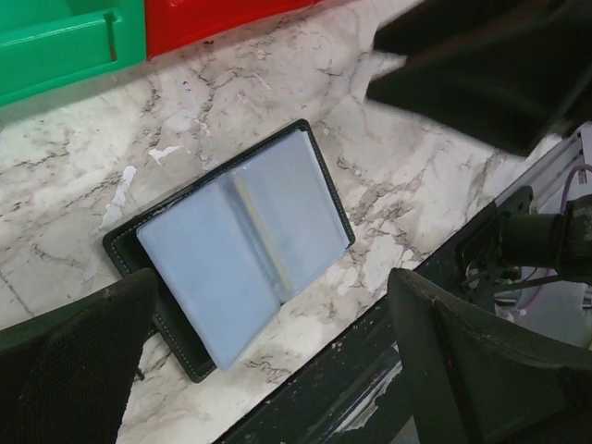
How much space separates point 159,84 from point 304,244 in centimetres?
13.5

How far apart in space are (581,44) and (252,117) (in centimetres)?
17.5

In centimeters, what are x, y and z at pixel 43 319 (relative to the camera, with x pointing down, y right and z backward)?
(2.3, -5.9, -9.2)

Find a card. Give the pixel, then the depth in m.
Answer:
(263, 239), 0.257 m

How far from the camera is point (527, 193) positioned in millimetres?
533

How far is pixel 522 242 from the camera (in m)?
0.450

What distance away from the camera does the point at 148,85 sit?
21.8 cm

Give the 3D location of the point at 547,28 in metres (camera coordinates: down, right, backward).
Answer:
(-0.075, 0.097, -0.155)

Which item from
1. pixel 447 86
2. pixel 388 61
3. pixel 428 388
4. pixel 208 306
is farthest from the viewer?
pixel 388 61

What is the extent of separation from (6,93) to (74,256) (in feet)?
0.262

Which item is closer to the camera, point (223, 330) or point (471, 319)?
point (471, 319)

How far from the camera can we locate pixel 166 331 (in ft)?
0.724

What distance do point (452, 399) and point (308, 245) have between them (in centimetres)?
19.1

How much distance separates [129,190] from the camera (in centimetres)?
21.3

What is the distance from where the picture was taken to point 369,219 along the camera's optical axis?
34.0 centimetres

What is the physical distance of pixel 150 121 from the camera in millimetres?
219

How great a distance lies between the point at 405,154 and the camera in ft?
1.213

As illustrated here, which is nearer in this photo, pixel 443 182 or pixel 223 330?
pixel 223 330
